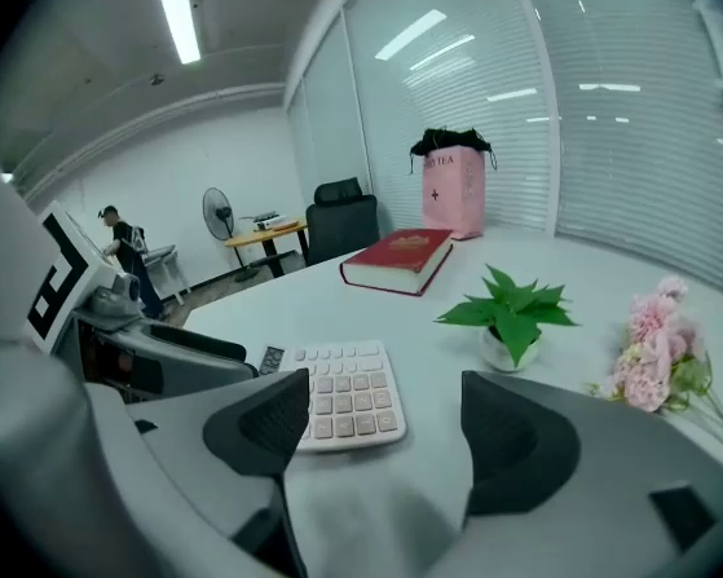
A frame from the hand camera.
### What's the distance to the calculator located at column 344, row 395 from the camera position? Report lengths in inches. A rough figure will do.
7

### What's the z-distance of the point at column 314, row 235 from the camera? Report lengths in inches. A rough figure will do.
53

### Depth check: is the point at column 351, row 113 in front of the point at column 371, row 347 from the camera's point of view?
No

